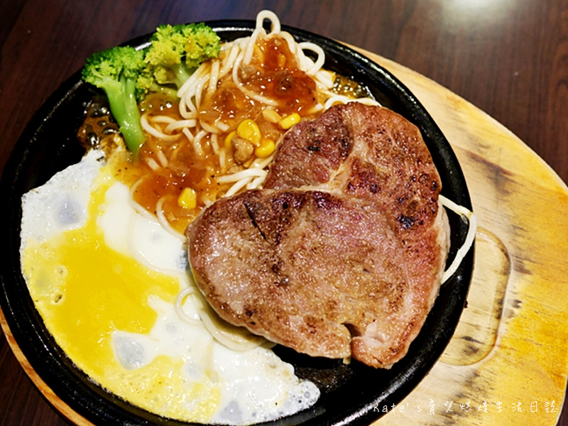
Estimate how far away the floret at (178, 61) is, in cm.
34.2
